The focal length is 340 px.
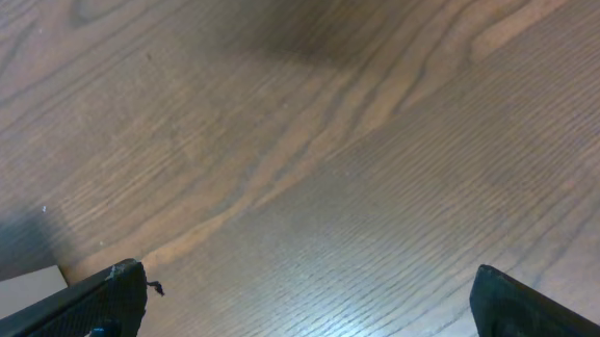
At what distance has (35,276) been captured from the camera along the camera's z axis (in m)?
0.304

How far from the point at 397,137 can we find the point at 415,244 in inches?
3.53

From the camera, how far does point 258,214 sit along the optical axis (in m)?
0.299

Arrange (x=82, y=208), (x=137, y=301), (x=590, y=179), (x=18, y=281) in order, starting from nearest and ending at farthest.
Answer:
(x=137, y=301)
(x=590, y=179)
(x=18, y=281)
(x=82, y=208)

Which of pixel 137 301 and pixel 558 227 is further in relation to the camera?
pixel 558 227

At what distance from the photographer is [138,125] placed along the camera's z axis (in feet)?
1.053

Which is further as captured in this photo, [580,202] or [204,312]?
[204,312]

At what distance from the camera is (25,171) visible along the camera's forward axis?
1.119 ft

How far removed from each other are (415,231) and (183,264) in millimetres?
207

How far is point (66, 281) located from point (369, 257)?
11.52 inches

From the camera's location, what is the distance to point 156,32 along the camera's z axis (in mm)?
320

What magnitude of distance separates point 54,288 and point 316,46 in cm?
32.5

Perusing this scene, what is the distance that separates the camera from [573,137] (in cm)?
25.8

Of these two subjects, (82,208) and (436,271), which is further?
(82,208)

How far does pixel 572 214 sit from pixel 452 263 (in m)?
0.098

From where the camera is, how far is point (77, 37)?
335mm

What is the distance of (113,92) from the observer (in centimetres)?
32.7

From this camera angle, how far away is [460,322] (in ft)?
0.882

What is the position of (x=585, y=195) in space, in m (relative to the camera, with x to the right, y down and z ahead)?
(0.222, 0.021, 0.256)

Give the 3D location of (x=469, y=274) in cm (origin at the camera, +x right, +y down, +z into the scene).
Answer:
(13.7, 8.5, 26.8)

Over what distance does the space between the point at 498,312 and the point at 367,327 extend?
0.223 meters

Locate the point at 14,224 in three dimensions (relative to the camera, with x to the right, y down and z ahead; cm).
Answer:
(-28.9, 5.6, 34.1)

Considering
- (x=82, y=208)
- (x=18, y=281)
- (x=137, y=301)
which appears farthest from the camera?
(x=82, y=208)
